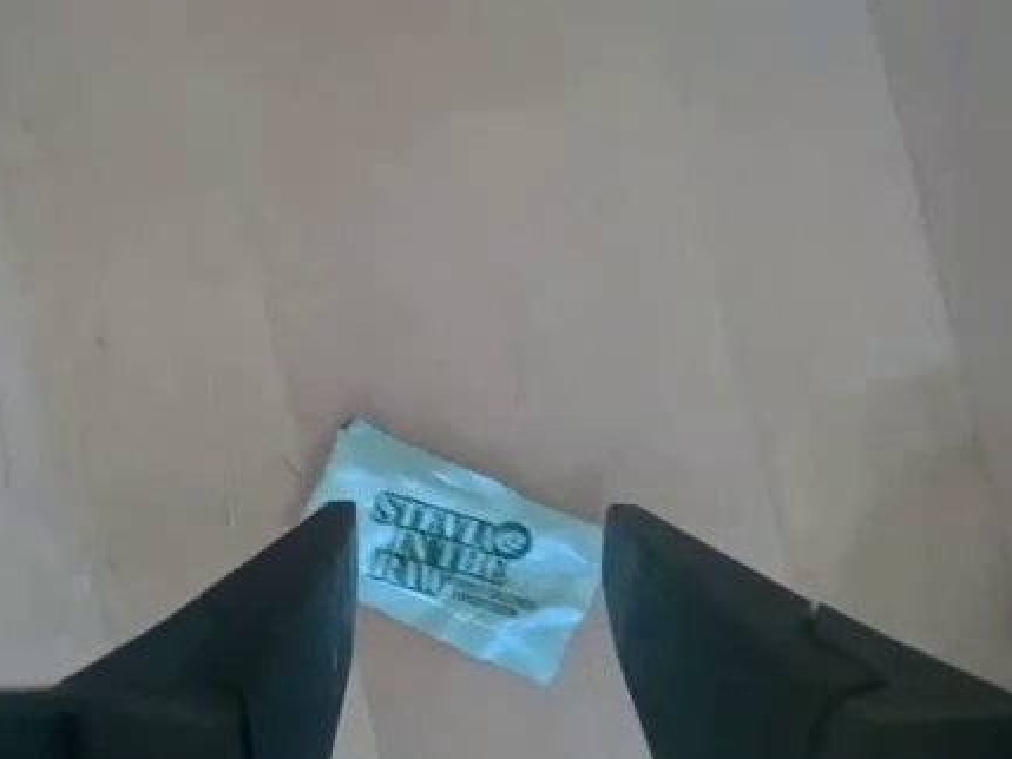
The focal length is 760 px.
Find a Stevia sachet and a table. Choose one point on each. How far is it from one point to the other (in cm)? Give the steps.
Stevia sachet: at (454, 550), depth ~ 15.5 cm
Table: at (602, 210), depth ~ 15.9 cm
Offset across the image ~ 7.7 cm
Depth offset = 15.9 - 15.5 = 0.4 cm
Total distance = sqrt(offset across the image**2 + depth offset**2) = sqrt(7.7**2 + 0.4**2) = 7.7 cm
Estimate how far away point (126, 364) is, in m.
0.155
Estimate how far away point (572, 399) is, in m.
0.158
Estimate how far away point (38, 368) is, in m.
0.154
